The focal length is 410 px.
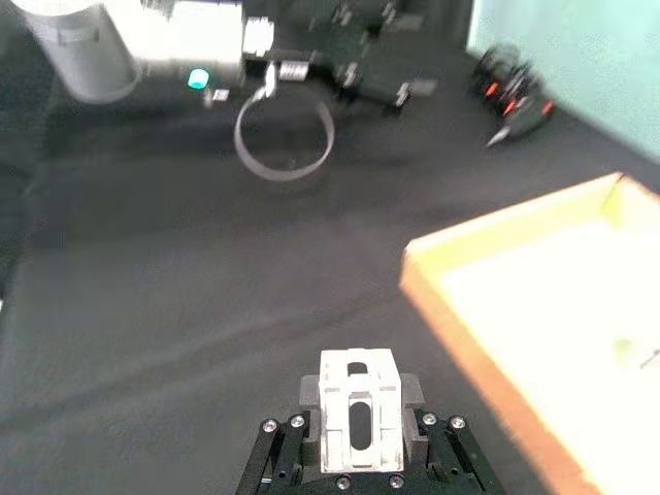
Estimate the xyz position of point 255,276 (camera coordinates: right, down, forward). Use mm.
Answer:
(-55, 21, 302)

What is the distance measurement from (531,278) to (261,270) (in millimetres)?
203

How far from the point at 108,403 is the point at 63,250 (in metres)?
0.146

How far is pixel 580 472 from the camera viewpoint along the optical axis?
0.181 metres

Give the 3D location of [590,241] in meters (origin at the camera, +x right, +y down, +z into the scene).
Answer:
(0.216, -0.005, 0.333)

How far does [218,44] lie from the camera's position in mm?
293

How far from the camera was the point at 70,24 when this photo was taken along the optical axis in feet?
0.862

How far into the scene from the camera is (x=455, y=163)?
0.412 metres

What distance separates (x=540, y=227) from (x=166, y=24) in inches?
12.69

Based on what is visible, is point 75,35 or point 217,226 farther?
point 217,226

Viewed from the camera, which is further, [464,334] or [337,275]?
[337,275]

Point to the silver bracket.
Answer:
(358, 408)

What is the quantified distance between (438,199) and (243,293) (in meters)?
0.195

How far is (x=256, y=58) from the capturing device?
0.306 metres

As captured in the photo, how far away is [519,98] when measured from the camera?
0.452 metres

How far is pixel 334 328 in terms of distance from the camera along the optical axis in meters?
0.272

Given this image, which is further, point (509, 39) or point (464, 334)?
point (509, 39)

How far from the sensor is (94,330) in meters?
0.266
